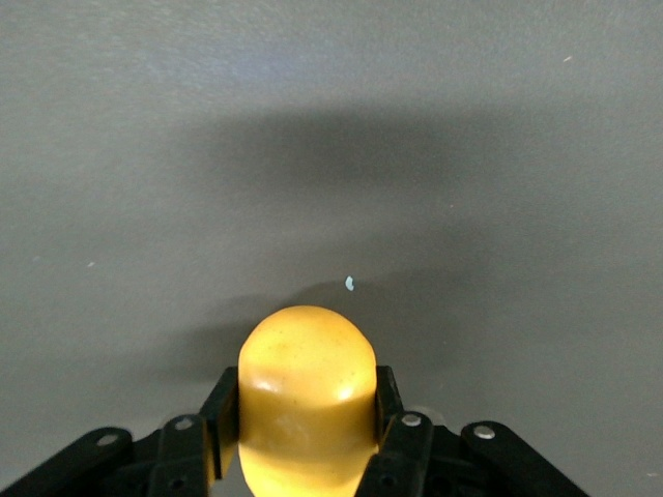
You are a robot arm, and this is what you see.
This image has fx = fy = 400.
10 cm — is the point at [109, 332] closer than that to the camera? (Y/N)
N
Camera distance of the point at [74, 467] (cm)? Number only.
9.6
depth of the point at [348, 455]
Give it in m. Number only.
0.133
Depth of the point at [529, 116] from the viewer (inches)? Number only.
6.3
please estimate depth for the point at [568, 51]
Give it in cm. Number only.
15.2
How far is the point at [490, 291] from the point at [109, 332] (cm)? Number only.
17.5
